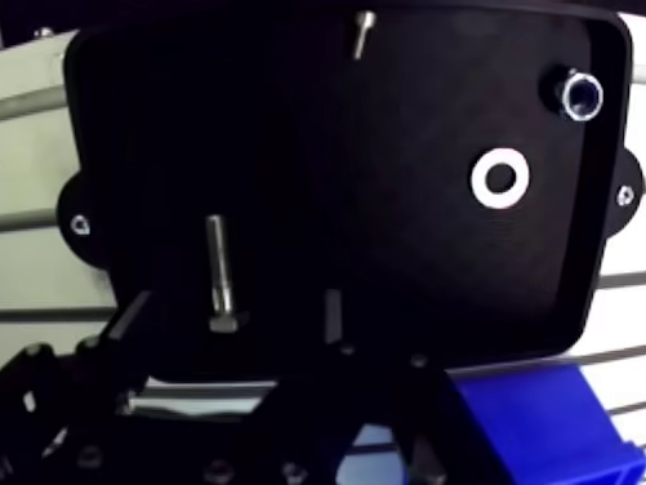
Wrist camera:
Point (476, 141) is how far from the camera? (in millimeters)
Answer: Around 173mm
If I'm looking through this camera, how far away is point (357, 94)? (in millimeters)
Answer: Around 165mm
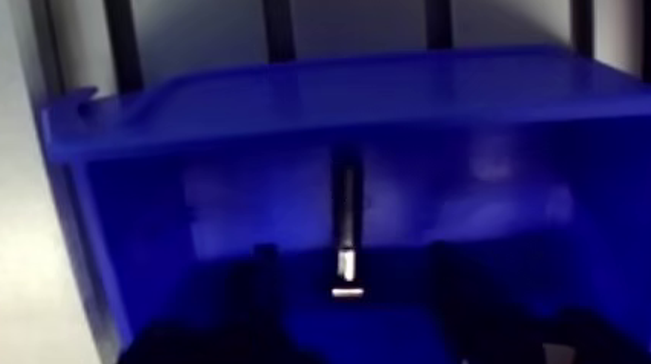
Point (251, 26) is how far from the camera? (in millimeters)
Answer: Around 176mm
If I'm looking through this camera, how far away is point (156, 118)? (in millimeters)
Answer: Around 134mm
